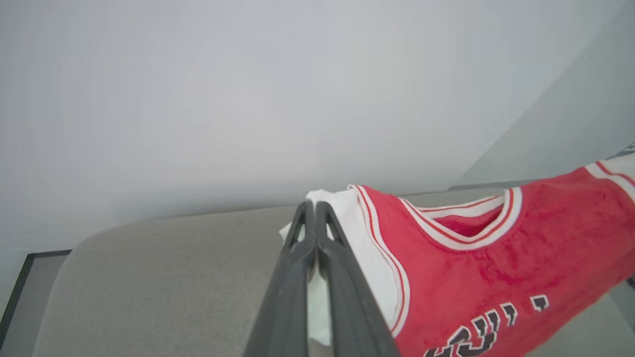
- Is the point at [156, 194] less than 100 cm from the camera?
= Yep
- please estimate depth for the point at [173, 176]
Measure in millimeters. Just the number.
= 550
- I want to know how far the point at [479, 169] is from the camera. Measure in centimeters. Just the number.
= 71.6
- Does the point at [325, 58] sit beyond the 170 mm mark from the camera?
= Yep
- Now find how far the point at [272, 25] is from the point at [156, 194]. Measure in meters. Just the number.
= 0.500
